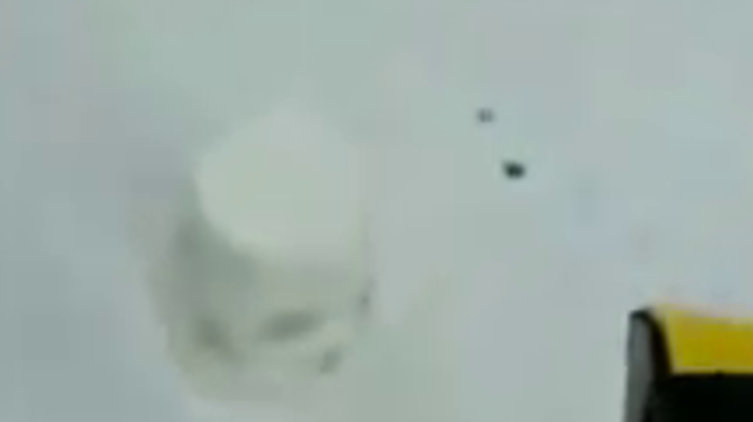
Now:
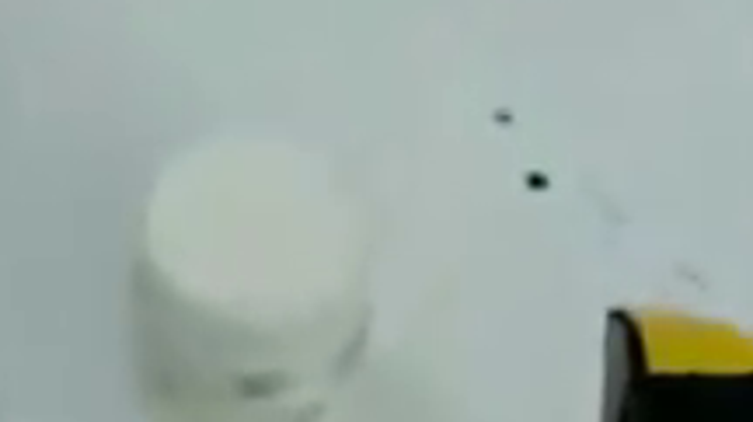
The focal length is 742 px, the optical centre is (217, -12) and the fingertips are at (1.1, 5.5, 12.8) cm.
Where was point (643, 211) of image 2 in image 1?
[620, 202]
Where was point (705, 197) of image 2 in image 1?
[681, 188]
